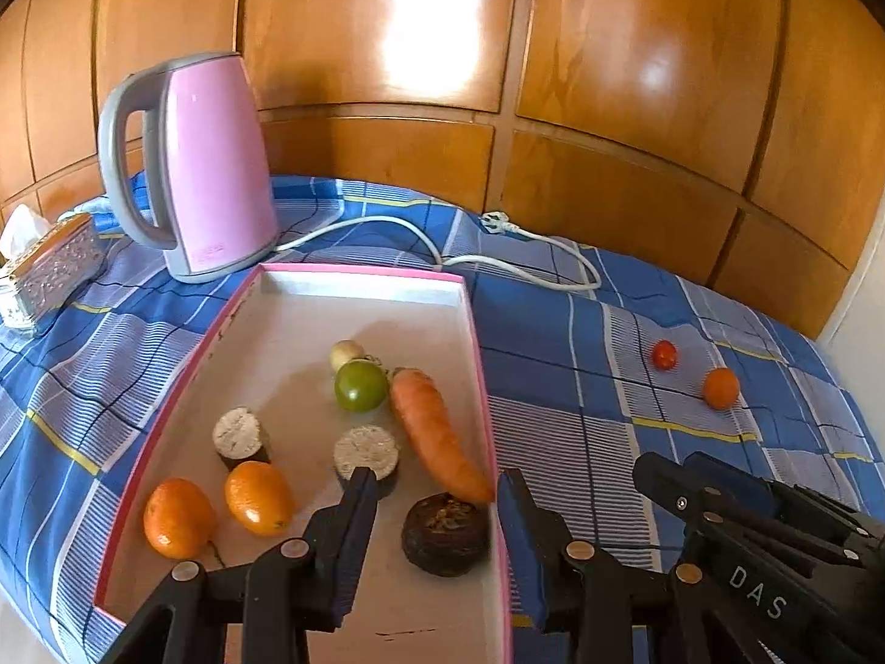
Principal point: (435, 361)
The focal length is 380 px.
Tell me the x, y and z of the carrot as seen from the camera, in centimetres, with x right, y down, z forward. -1.0, 1.2, 20.7
